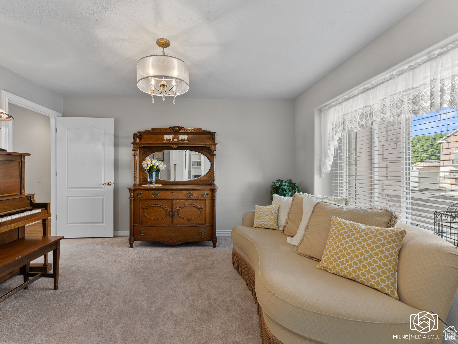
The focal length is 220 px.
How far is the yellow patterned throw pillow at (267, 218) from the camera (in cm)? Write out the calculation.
Edges: (254, 216), (277, 216)
Actual size ≈ 27.7 cm
Apparent size = 277 - 254 = 23 px
Distance from the camera = focal length * actual size / apparent size = 220 * 27.7 / 23 = 265.0 cm
